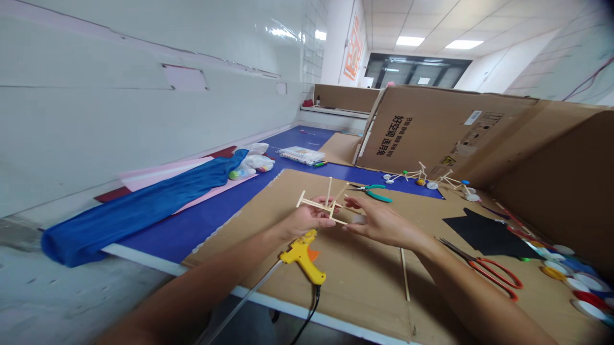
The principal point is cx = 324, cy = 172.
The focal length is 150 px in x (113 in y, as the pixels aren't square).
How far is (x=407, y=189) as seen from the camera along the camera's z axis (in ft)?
2.077

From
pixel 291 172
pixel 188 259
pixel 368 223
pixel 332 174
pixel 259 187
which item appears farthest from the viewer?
pixel 332 174

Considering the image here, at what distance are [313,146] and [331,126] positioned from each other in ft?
1.825

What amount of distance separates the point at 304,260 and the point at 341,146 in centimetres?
85.9

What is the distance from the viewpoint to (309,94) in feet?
4.789

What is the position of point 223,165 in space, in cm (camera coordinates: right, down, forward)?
(-43.9, -4.2, 65.0)

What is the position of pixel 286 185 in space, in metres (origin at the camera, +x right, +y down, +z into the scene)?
(-0.139, 0.062, 0.550)

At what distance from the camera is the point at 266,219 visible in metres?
0.420

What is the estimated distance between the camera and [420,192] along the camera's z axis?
2.076ft

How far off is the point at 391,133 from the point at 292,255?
652 mm

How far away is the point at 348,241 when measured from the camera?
1.262ft

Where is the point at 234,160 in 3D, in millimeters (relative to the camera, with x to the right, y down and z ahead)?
(-356, -66, 595)

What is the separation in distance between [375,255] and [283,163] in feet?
1.994

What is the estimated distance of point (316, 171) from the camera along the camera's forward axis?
0.740 meters

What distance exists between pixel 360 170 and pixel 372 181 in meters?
0.108

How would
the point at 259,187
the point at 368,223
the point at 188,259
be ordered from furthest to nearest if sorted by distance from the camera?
the point at 259,187 → the point at 188,259 → the point at 368,223

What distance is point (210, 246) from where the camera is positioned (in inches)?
13.22

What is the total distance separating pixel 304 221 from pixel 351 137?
1.079 metres

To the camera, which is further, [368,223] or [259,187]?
[259,187]

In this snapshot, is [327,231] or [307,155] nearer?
[327,231]

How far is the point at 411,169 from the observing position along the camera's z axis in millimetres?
732

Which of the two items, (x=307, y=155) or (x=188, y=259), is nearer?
(x=188, y=259)

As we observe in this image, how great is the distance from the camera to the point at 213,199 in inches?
18.97
